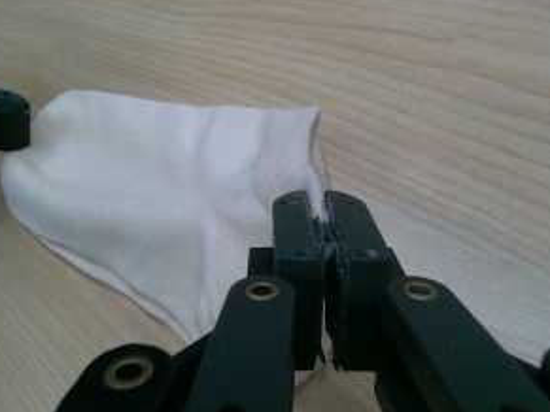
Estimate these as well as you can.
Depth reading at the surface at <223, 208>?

about 144 mm

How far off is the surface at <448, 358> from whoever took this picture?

about 55 mm

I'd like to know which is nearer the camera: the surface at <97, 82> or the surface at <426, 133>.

the surface at <426, 133>

